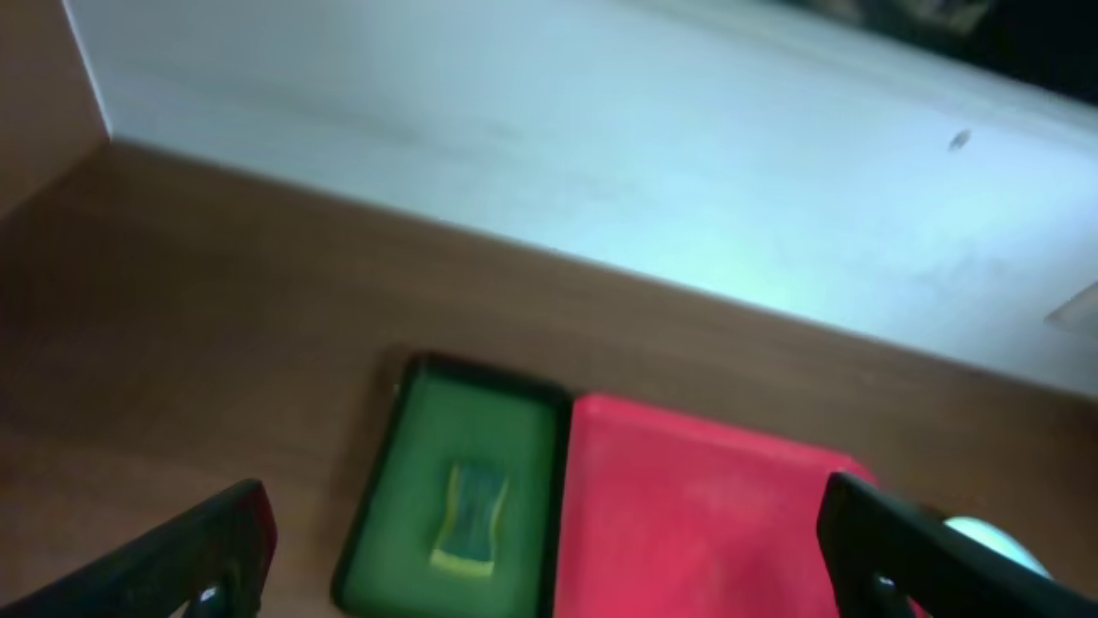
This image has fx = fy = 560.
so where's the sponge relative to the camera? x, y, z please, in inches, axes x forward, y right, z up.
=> (19.6, -3.1, -8.6)
